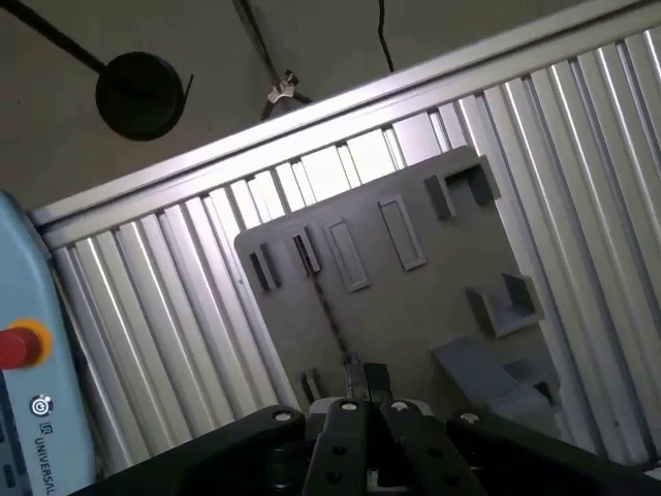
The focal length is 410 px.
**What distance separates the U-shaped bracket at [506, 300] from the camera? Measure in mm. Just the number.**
329

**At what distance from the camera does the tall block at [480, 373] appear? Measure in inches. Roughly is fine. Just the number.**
10

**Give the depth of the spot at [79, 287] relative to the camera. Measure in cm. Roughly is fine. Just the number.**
34

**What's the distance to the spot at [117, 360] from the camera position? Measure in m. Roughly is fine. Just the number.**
0.34

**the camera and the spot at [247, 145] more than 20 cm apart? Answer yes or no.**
yes

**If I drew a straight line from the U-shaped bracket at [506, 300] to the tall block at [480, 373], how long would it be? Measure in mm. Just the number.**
103

